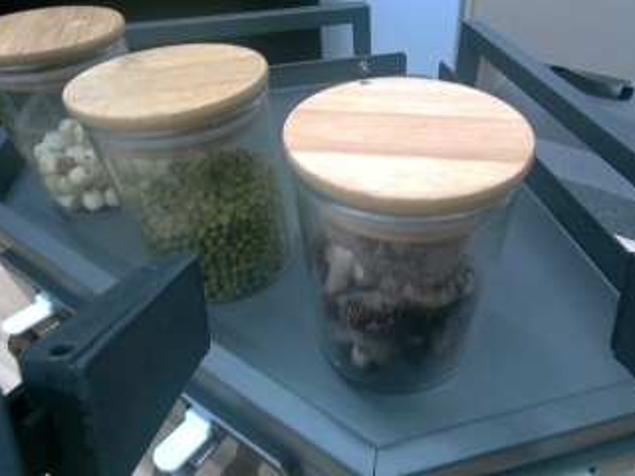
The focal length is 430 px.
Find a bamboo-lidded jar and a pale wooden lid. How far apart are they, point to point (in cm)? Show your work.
Bamboo-lidded jar: pixel (167, 104), depth ~ 12.5 cm
Pale wooden lid: pixel (409, 145), depth ~ 10.5 cm
Gap in the image plane ~ 7.0 cm
Depth gap = 12.5 - 10.5 = 2.0 cm
Straight-line distance = sqrt(gap in the image plane**2 + depth gap**2) = sqrt(7.0**2 + 2.0**2) = 7.3 cm
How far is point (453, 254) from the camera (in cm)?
10.5
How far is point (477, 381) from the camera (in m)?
0.152
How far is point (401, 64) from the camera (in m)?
0.336
